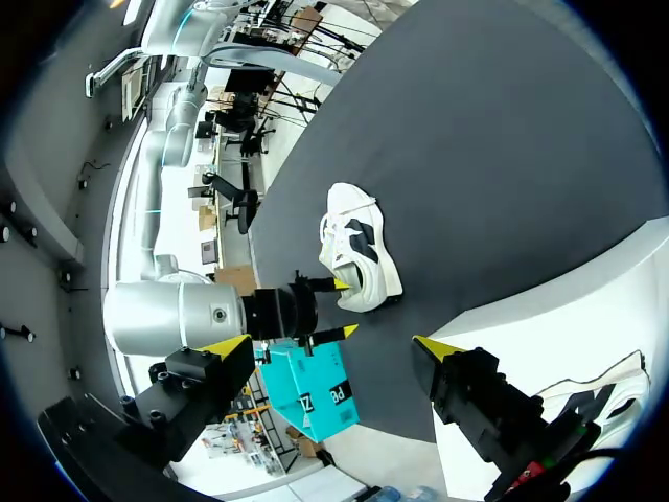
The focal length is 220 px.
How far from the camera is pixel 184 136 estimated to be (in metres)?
0.498

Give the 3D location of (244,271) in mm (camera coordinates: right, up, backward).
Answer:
(-1097, -186, -2578)

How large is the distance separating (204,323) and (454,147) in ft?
1.447

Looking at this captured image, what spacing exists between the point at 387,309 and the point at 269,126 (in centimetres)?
366.4

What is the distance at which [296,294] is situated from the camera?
10.04 inches

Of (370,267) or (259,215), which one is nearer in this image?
(370,267)

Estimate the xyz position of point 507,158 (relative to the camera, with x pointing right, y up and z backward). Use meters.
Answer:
(0.258, 0.144, -0.225)

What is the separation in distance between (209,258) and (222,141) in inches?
91.41

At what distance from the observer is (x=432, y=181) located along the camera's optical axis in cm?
34.2

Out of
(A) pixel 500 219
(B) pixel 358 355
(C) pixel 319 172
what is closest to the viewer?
(A) pixel 500 219

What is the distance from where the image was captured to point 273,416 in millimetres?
2863

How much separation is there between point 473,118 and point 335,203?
1.092ft

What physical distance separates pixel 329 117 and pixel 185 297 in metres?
0.596

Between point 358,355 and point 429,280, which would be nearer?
point 429,280

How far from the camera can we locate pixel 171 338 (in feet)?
0.638

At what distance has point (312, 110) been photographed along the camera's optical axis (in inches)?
52.98

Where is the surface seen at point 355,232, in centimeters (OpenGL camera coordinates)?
(4.5, 4.5, -42.3)

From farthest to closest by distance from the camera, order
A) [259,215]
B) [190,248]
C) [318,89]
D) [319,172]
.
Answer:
[190,248], [318,89], [259,215], [319,172]

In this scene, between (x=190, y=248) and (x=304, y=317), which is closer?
(x=304, y=317)

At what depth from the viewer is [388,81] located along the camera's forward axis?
376 millimetres

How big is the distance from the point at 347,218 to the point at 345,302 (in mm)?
167

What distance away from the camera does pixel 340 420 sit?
0.507 metres

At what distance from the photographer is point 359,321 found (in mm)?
522
